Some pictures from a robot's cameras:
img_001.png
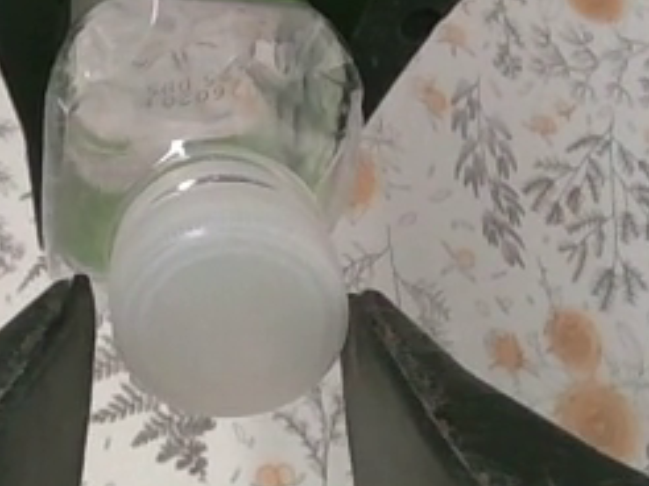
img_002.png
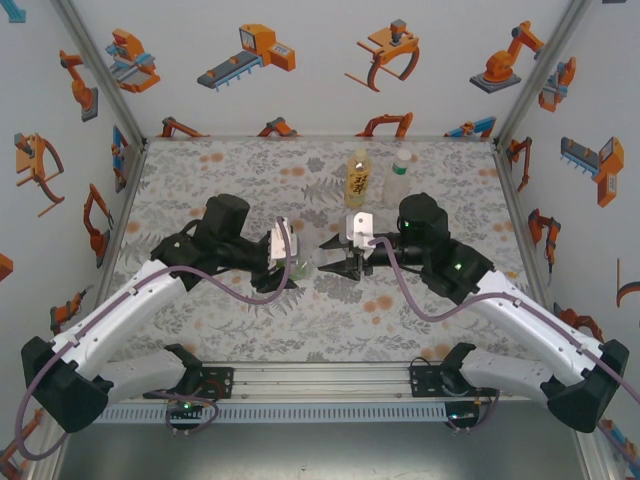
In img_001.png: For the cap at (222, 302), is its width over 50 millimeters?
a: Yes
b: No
b
